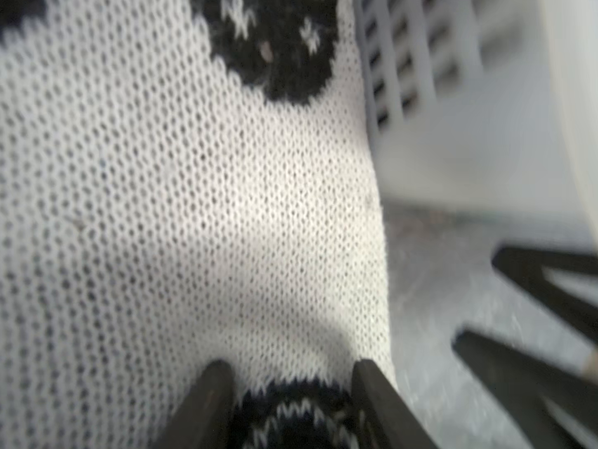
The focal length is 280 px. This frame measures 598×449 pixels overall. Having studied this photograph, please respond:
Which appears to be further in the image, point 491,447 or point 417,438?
point 491,447

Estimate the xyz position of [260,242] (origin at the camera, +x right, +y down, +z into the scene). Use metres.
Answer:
(-0.013, 0.006, 0.093)

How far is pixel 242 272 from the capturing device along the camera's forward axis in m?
0.092

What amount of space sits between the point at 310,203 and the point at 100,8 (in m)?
0.077

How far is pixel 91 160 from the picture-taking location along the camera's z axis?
2.81 inches

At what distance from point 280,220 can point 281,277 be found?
19 mm

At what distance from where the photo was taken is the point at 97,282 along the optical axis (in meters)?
0.075

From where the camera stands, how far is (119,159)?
7.4cm

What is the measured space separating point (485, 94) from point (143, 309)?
104mm

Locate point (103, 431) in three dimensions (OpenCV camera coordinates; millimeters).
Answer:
(-54, 54, 76)

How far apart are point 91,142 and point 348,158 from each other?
0.081m

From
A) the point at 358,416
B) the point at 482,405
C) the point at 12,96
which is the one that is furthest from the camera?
the point at 482,405

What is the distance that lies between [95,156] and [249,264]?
0.172 feet

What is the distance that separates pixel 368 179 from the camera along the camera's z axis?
0.351ft

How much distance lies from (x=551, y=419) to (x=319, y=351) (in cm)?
7.9

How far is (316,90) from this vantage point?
0.098 metres

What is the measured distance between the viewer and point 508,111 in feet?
0.206

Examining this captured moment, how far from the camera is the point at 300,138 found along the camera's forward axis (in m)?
0.096

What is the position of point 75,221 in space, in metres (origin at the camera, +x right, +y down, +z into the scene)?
(-0.060, -0.001, 0.072)

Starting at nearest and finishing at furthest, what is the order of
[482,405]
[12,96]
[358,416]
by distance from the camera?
[12,96]
[358,416]
[482,405]

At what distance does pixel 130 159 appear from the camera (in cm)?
7.5

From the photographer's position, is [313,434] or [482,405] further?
[482,405]

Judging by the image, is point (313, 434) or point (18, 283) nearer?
point (18, 283)
